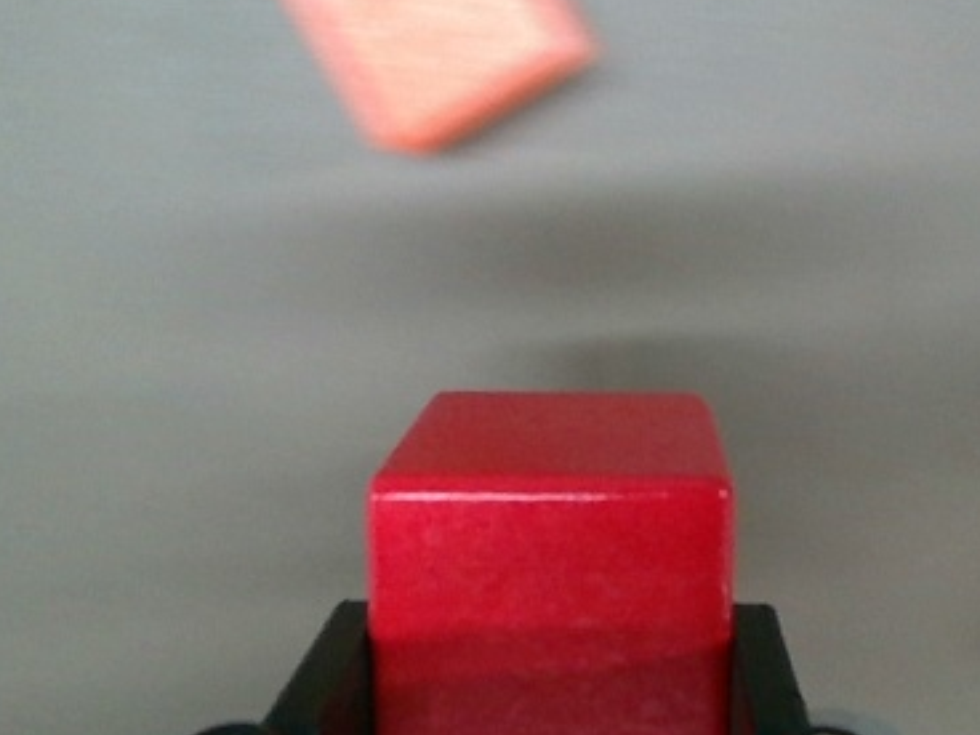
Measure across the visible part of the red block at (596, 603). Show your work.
Actual span ≈ 5.0 cm
Opposite edges: (371, 603), (731, 603)
Span in the image = 731 - 371 = 360 px
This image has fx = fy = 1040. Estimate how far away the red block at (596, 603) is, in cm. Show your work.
Depth = focal length · actual span / span in the image = 1040 · 5.0 / 360 = 14.4 cm
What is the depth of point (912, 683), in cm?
32.6
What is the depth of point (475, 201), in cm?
28.7
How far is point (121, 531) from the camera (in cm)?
29.9
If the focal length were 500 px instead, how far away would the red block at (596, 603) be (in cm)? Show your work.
Depth = focal length · actual span / span in the image = 500 · 5.0 / 360 = 6.9 cm
